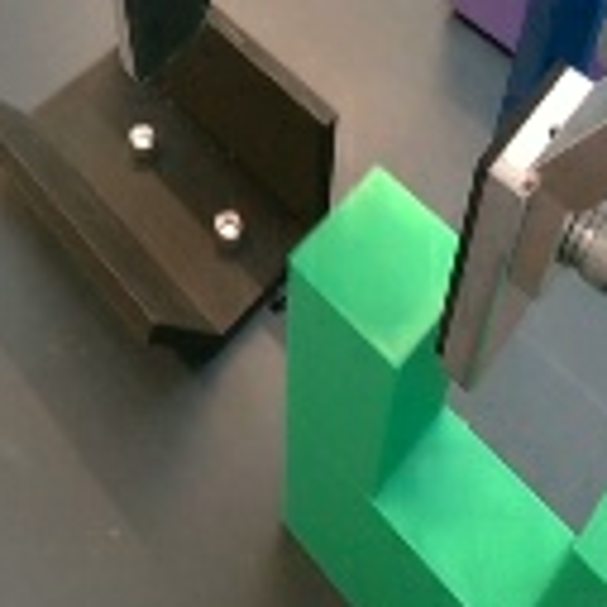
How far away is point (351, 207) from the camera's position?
0.549 feet

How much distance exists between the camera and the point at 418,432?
18.8 centimetres

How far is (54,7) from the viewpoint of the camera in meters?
0.352

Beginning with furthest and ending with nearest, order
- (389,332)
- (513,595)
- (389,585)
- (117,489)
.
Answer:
(117,489) > (389,585) > (513,595) > (389,332)

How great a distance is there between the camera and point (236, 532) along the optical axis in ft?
0.778

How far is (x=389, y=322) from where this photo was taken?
0.154m

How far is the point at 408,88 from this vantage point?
33.5cm

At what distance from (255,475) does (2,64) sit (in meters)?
0.194

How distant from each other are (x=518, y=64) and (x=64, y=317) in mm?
170

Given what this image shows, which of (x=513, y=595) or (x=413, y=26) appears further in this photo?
(x=413, y=26)

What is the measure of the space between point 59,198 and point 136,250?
0.100 feet

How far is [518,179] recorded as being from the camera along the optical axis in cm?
10.7

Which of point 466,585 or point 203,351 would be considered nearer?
point 466,585

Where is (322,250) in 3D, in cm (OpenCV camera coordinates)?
(0.4, -0.8, 16.2)

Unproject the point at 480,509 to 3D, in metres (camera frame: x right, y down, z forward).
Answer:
(0.043, 0.038, 0.185)

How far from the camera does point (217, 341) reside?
0.264 metres

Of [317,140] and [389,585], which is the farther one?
[317,140]

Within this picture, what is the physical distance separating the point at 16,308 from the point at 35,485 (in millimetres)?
57

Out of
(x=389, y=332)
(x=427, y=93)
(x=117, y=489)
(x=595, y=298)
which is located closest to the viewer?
(x=389, y=332)

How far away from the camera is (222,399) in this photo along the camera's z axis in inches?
10.22

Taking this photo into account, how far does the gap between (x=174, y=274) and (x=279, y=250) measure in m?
0.040

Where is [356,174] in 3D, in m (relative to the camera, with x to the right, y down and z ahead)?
(0.021, -0.040, 0.311)

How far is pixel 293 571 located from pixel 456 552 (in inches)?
2.68
